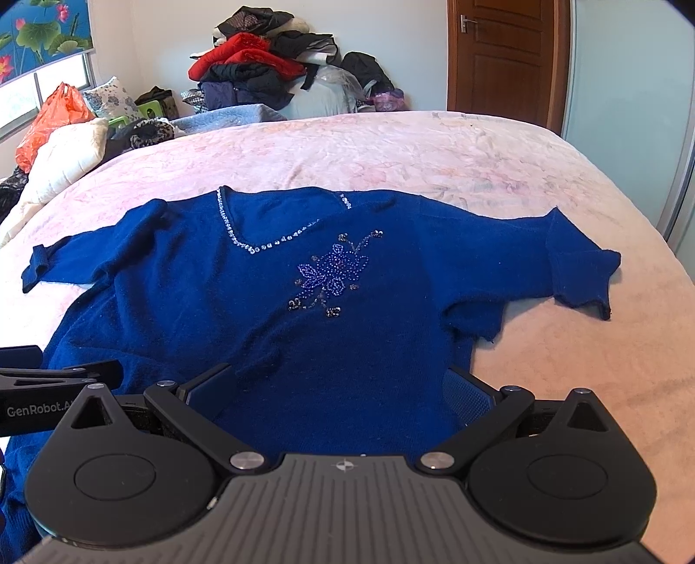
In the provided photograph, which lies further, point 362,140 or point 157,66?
point 157,66

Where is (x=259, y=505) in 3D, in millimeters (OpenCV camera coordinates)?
(-14, 35, 43)

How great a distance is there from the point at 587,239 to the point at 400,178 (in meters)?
0.25

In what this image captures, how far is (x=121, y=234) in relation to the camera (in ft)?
1.14

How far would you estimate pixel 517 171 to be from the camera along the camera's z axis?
1.349 ft

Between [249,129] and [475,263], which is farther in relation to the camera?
[249,129]

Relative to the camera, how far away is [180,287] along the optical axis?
0.28 metres

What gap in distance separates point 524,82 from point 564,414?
2.59 metres

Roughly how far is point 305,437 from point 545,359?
0.556ft

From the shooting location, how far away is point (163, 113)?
2086 millimetres

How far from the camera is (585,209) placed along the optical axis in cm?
32.7

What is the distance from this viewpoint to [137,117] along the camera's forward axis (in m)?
1.81

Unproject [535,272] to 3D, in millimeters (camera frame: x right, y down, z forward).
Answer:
(165, -15, 244)

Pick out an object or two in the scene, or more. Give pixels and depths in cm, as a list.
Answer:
- beaded flower [332,278]: 27.1 cm
- brown door [508,57]: 162.7 cm
- pink bedspread [435,152]: 47.4 cm

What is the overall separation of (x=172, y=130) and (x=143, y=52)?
2274 millimetres

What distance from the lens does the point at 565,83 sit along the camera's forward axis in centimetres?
88.2

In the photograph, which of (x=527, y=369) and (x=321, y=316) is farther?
(x=321, y=316)

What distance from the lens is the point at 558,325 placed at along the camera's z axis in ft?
0.70
